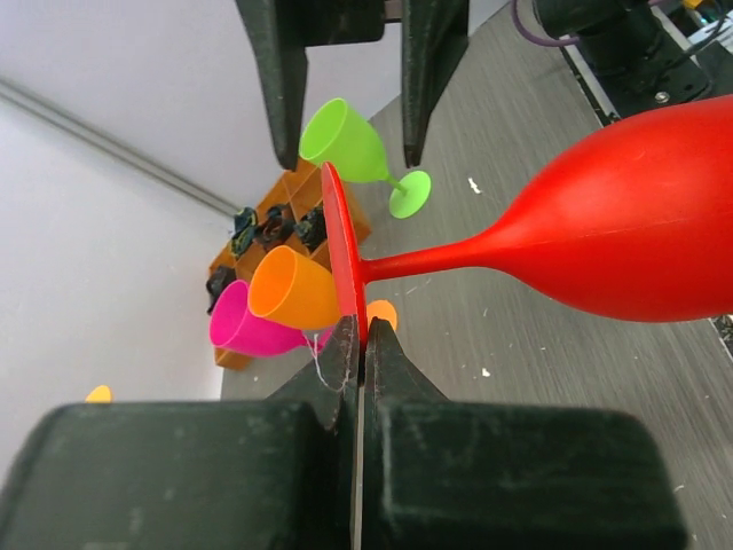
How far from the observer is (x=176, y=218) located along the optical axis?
3.049 ft

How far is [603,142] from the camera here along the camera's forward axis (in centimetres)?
14.6

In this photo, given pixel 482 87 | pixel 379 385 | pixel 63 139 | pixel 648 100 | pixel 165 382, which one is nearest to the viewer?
pixel 379 385

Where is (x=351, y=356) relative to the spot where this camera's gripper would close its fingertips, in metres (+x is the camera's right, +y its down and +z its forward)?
(-0.002, 0.002, -0.041)

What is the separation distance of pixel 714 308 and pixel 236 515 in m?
0.165

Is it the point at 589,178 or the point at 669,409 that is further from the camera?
the point at 669,409

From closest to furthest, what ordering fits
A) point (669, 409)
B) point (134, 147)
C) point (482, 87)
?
point (669, 409) → point (482, 87) → point (134, 147)

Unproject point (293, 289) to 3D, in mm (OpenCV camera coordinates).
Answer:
(-73, 12, 451)

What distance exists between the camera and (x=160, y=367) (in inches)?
30.06

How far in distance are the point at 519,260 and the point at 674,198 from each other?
47 millimetres

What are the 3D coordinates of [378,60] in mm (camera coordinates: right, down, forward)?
(20, -366, 754)

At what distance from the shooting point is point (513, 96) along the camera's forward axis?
0.565 m

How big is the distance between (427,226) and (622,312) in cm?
44.2

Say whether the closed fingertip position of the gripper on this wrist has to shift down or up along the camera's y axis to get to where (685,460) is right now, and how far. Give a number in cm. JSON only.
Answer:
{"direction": "down", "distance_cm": 11.1}

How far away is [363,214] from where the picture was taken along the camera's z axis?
69.1 centimetres

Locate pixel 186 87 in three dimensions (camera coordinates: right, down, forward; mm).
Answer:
(-318, -333, 784)

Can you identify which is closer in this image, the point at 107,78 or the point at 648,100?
the point at 648,100

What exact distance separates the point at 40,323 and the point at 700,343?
0.803m

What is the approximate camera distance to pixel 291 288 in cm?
44.9

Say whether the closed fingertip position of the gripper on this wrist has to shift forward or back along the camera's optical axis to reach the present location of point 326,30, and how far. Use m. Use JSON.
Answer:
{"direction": "forward", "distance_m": 0.057}

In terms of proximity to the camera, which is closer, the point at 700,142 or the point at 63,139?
the point at 700,142

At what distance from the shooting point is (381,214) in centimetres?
66.3

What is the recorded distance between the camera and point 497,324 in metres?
0.459

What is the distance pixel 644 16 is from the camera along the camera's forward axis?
41.4 cm

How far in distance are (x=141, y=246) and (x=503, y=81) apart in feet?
2.241

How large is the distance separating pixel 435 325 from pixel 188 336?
20.45 inches

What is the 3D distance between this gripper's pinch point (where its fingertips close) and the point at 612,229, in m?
0.084
